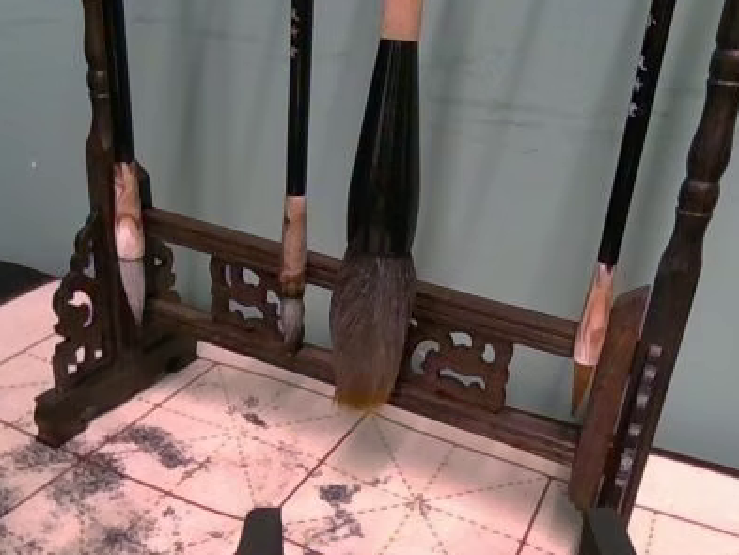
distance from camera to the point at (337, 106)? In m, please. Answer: 0.405 metres
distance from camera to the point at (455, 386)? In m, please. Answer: 0.302 metres
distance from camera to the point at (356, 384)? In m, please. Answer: 0.291 metres
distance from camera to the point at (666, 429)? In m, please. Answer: 0.380 metres
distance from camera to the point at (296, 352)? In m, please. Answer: 0.333 metres
